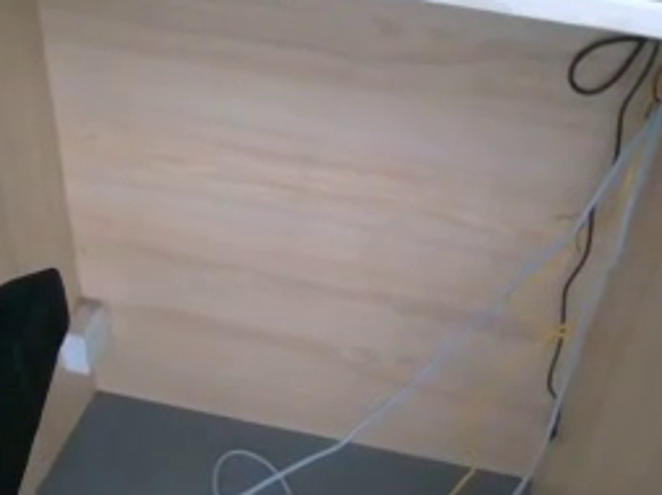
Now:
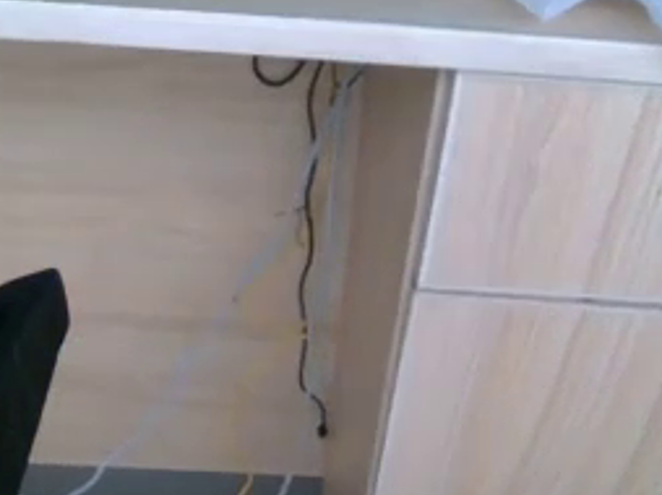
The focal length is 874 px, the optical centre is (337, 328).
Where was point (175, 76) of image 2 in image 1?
[494, 76]
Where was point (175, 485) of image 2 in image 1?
[392, 465]
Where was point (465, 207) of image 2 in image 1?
out of view
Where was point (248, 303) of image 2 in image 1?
[506, 299]
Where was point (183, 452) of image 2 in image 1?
[403, 434]
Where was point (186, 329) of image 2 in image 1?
[439, 316]
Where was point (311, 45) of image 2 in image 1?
out of view
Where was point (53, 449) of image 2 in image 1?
[282, 413]
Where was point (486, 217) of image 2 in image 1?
out of view
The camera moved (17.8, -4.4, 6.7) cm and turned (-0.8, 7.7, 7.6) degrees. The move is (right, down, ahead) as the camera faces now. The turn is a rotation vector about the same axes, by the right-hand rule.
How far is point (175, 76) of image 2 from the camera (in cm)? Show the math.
In image 1: (494, 76)
Lens distortion: small
Without the rotation = (494, 76) rotated by (0.8, -7.7, -7.6) degrees = (341, 55)
Disparity in x = 341 - 175 = 166 px
Pixels from centre = 341 - 337 = 4 px
Depth = (focal length * move right - pixels from centre * move ahead) / disparity = (874 * 17.8 - 4 * 6.7) / 166 = (15557.2 - 26.8) / 166 = 15530.4 / 166 = 93.6 cm
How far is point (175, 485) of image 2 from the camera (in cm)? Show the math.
In image 1: (392, 465)
Lens distortion: small
Without the rotation = (392, 465) rotated by (0.8, -7.7, -7.6) degrees = (292, 452)
Disparity in x = 292 - 175 = 117 px
Pixels from centre = 292 - 337 = -45 px
Depth = (focal length * move right - pixels from centre * move ahead) / disparity = (874 * 17.8 - (-45) * 6.7) / 117 = (15557.2 - (-301.5)) / 117 = 15858.7 / 117 = 135.5 cm
